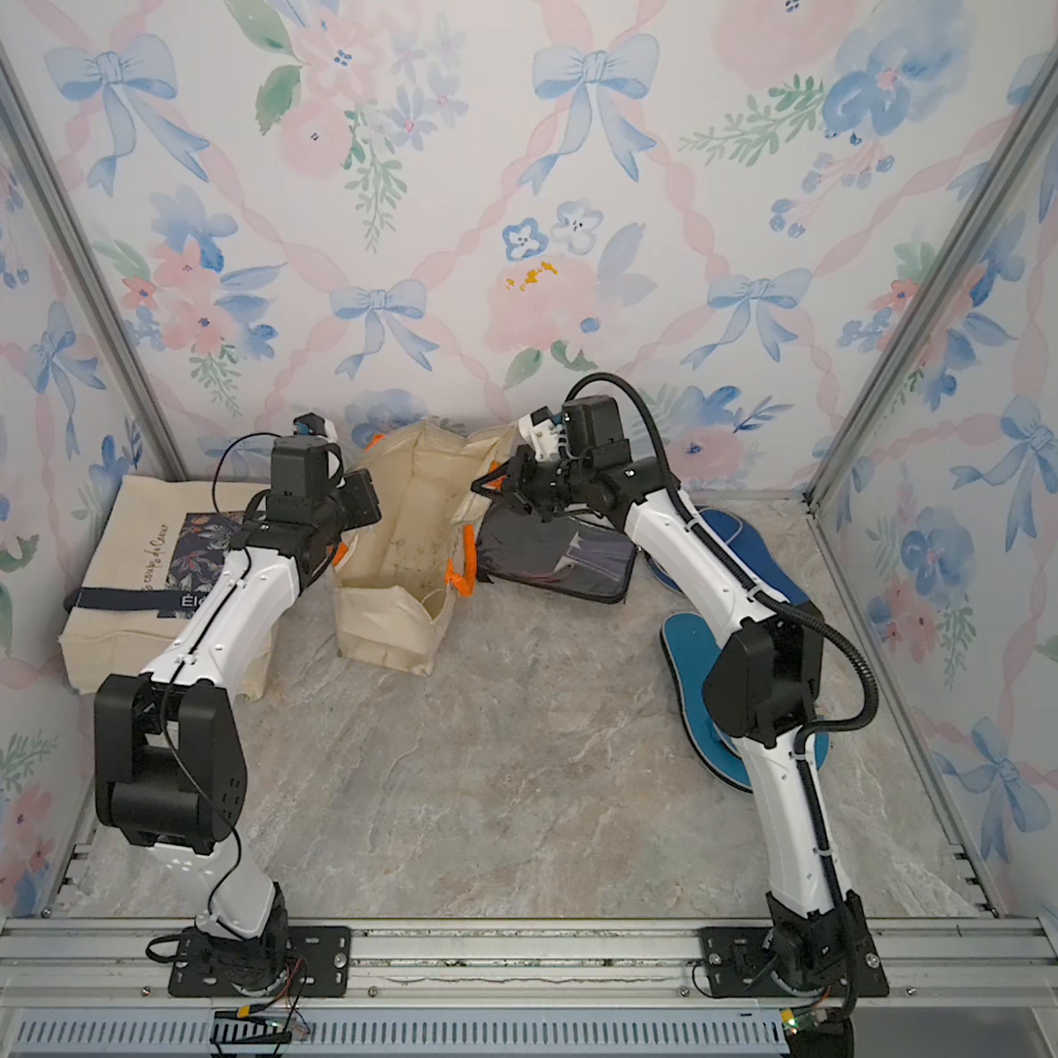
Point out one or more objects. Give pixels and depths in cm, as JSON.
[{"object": "aluminium base rail frame", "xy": [489, 991], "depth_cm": 74.8}]
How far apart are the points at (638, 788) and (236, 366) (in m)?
0.880
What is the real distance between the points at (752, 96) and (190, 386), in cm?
88.4
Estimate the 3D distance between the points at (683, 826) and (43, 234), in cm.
113.1
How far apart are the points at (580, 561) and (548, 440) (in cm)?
28.9
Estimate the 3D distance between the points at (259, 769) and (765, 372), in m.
0.982
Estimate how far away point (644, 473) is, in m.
0.717
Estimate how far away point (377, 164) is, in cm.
83.6
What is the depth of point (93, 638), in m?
0.838
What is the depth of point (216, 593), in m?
0.573
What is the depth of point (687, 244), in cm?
91.4
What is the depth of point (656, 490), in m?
0.702
